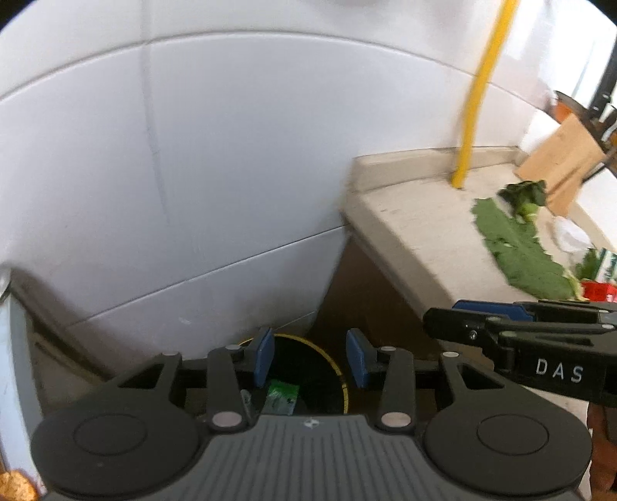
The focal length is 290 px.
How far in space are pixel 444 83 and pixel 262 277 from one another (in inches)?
13.71

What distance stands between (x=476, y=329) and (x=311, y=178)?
0.216 m

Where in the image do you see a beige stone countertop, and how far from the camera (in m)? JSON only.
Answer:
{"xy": [417, 231], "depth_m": 0.302}

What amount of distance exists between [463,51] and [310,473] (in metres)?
0.400

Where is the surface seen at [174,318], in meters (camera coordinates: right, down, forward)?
(-0.176, 0.065, 0.340)

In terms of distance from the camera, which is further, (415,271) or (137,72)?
(415,271)

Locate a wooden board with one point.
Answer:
(559,162)

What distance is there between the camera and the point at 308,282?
18.35 inches

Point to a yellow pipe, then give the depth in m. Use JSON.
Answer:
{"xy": [476, 104], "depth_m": 0.302}

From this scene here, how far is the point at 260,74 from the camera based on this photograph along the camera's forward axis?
17.2 centimetres

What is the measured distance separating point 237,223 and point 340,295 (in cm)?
25.7

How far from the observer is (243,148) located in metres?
0.219

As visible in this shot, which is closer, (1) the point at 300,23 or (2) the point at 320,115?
(1) the point at 300,23

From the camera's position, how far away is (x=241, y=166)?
231 millimetres

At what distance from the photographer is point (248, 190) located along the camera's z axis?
0.844ft

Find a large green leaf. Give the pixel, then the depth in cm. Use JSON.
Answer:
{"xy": [517, 247], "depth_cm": 32.6}

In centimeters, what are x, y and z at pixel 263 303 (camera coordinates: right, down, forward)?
(-7.2, 5.5, 43.8)

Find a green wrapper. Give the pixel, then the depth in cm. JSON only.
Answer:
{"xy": [284, 397], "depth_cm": 58.4}

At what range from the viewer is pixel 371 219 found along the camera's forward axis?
322 mm

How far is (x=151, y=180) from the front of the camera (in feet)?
0.627

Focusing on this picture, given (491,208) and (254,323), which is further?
(254,323)

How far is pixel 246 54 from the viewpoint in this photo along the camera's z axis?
0.154m
